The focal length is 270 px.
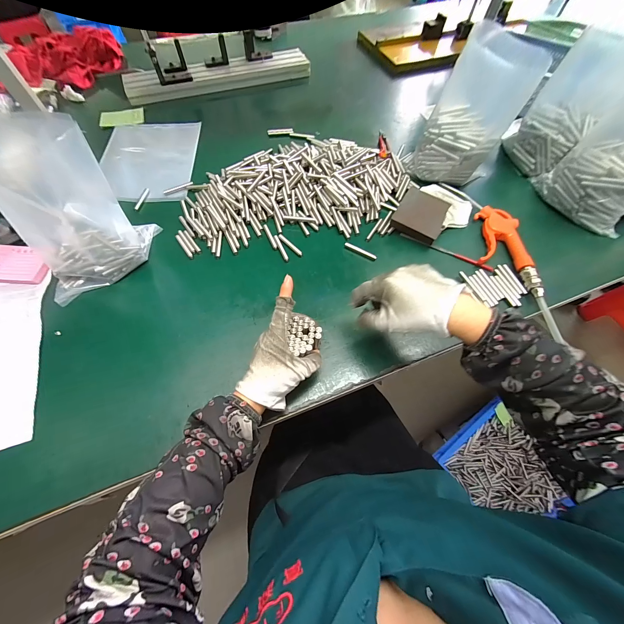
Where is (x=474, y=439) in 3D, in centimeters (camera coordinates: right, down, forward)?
(52.7, 41.5, 87.2)

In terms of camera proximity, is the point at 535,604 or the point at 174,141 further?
the point at 174,141

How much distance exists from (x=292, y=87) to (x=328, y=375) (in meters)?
0.91

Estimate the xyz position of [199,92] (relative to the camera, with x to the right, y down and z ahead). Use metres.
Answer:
(-0.313, -0.608, 0.743)

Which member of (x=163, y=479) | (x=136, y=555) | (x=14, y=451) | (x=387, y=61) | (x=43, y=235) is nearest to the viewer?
(x=136, y=555)

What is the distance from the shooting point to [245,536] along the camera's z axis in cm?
46.3

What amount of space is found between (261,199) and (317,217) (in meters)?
0.11

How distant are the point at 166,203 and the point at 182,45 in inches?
21.18

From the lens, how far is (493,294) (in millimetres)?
416

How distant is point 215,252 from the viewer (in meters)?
0.46

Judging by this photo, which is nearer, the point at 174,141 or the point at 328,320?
the point at 328,320

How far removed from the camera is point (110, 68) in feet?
2.60

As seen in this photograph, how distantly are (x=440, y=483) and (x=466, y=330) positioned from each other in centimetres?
29.6

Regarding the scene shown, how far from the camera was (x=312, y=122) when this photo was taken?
0.71m

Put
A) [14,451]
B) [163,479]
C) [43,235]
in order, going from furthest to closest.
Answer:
1. [43,235]
2. [14,451]
3. [163,479]

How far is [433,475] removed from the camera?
426mm

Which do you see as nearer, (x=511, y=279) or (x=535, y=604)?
(x=535, y=604)

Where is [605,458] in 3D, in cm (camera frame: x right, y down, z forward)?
(23.5, 11.7, 21.5)

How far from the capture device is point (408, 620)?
170mm

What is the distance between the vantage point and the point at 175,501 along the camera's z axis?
0.757 feet

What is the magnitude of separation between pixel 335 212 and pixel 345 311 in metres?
0.21

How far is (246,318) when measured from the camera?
0.40 metres

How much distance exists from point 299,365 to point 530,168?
25.45 inches
